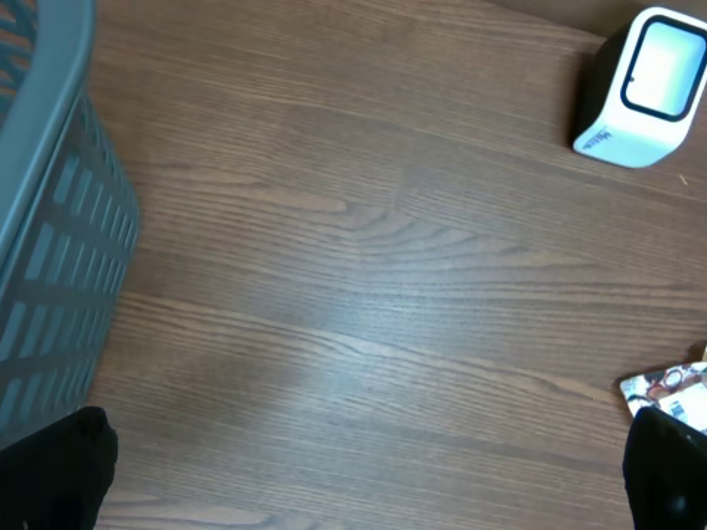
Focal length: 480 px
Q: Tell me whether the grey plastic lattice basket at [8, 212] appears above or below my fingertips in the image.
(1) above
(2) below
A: (1) above
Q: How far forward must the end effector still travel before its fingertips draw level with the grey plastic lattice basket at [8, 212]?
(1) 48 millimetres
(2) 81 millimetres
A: (2) 81 millimetres
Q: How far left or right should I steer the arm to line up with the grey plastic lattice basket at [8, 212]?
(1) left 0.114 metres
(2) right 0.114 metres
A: (1) left 0.114 metres
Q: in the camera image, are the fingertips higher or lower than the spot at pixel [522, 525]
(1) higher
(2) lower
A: (1) higher
